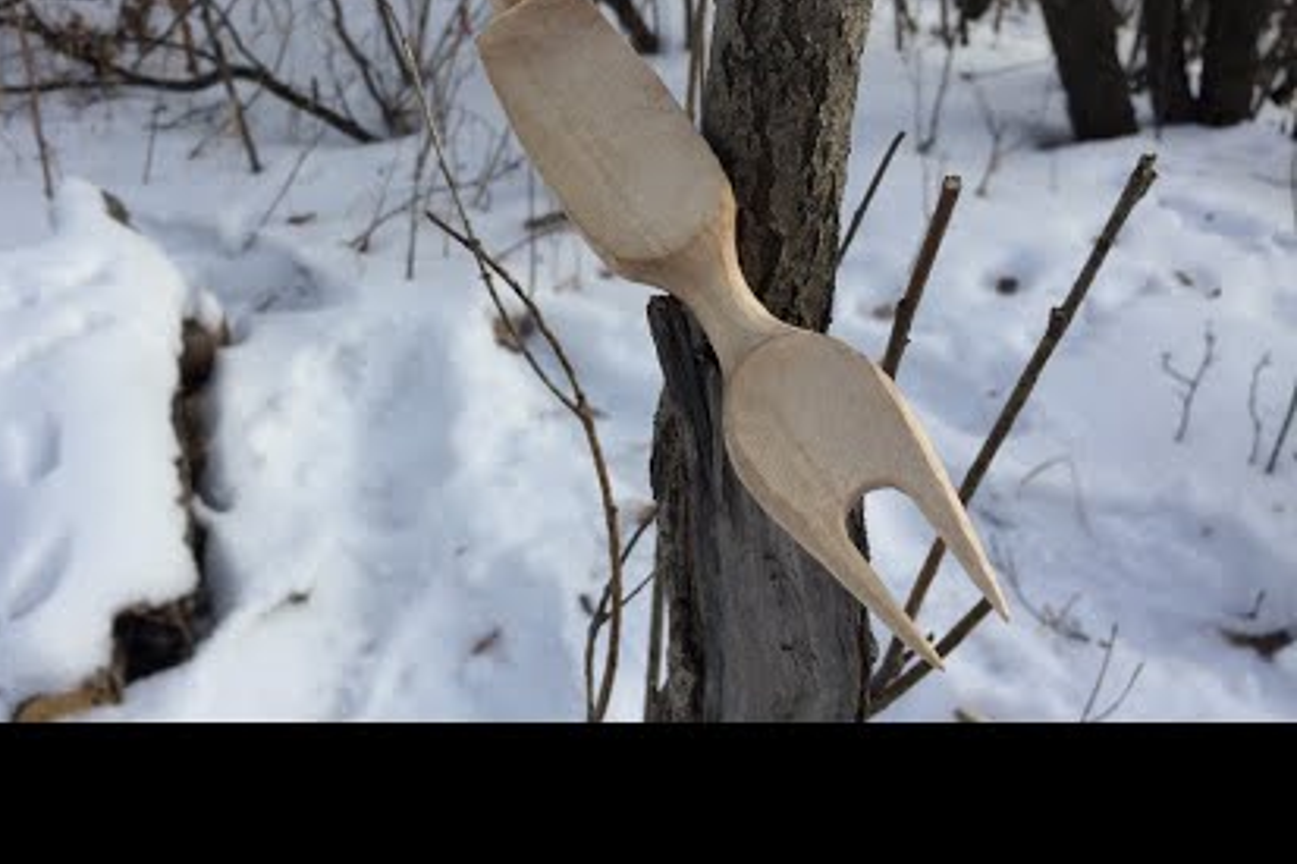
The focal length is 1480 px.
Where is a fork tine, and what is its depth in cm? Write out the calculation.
Pixel: (956, 532)
Opposite edges: (915, 472), (1006, 620)
Size in the image = √((1006 − 915)² + (620 − 472)²) = 174 px
Actual size ≈ 5.1 cm
Depth = focal length × actual size / size in the image = 1480 × 5.1 / 174 = 43.4 cm
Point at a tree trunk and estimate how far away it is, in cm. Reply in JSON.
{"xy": [786, 259], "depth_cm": 52.6}
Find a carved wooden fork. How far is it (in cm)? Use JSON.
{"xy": [692, 256], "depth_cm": 47.5}
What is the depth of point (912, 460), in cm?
44.5
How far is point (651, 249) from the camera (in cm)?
47.4
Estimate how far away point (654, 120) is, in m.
0.484
